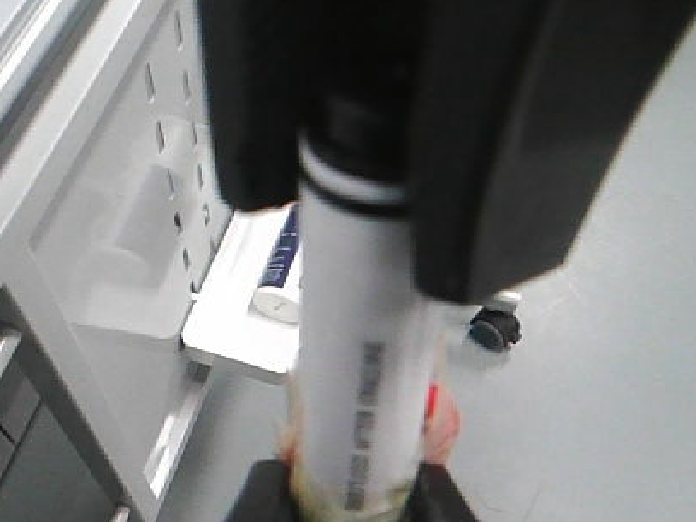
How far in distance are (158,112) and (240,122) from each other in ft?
1.348

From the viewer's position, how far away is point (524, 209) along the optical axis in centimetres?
6.3

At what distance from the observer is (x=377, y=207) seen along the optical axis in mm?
65

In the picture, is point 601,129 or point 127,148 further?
point 127,148

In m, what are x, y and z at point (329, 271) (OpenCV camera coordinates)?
(-0.002, 0.001, 0.071)

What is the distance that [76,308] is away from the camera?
16.01 inches

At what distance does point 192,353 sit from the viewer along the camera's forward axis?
24.91 inches

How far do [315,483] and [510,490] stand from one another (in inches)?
40.42

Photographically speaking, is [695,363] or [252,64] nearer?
[252,64]

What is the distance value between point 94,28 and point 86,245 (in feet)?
0.340

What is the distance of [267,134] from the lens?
0.229ft

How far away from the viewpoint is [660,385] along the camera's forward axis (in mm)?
1145

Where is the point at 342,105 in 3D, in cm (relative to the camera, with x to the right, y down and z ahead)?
(0.0, -1.2, 6.4)

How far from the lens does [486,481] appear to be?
106.6 centimetres

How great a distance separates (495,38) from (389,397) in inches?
1.50

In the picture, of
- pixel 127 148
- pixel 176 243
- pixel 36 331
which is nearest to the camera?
pixel 36 331

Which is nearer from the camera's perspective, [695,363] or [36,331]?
[36,331]

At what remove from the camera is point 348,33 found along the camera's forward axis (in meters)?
0.065

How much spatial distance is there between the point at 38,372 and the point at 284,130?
13.74 inches

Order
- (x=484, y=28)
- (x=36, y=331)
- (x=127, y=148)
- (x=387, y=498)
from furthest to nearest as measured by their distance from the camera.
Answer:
(x=127, y=148), (x=36, y=331), (x=387, y=498), (x=484, y=28)

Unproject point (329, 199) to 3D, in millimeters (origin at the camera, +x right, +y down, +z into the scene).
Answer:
(-1, -5, 66)

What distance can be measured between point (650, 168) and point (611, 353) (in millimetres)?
349

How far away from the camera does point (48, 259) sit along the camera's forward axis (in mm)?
365
